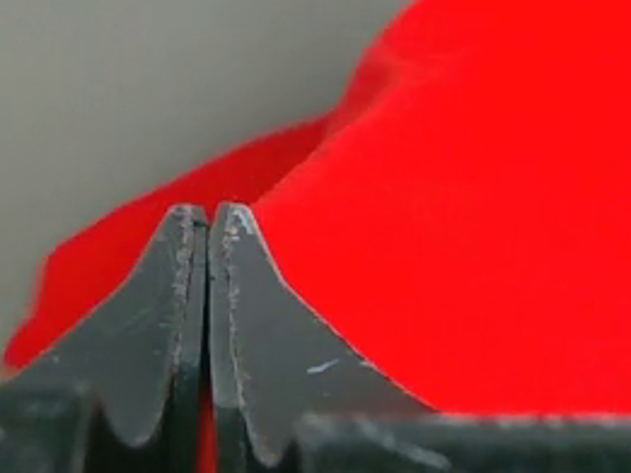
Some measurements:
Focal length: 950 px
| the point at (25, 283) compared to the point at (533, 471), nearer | The point at (533, 471) |
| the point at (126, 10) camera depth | 0.592 m |
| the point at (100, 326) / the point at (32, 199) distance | 0.472 m |
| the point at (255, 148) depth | 0.561 m |
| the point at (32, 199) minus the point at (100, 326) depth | 0.448 m |
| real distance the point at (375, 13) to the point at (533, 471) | 0.612 m |
